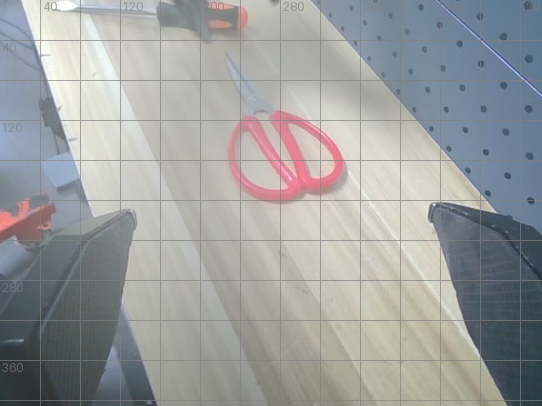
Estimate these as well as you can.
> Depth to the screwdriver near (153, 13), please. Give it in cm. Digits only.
40.3
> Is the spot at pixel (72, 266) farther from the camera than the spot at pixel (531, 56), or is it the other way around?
spot at pixel (531, 56)
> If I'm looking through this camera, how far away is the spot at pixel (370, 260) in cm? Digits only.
30.6
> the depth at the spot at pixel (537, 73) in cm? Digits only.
28.9
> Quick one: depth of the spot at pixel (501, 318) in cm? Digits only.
8.1
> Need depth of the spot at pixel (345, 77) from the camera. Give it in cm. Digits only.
41.1
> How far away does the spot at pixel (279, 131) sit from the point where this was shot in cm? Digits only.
34.6
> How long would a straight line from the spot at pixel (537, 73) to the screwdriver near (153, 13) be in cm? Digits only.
32.6
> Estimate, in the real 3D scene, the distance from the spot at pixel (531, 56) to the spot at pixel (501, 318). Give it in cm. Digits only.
27.2
